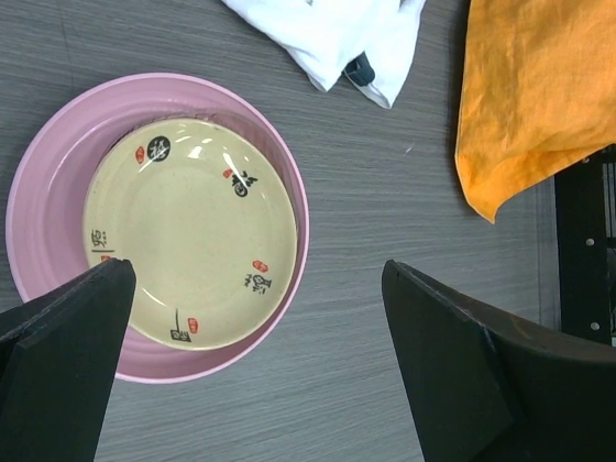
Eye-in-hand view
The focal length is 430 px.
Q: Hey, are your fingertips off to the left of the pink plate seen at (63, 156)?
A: no
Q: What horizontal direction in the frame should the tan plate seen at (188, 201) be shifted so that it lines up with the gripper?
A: right
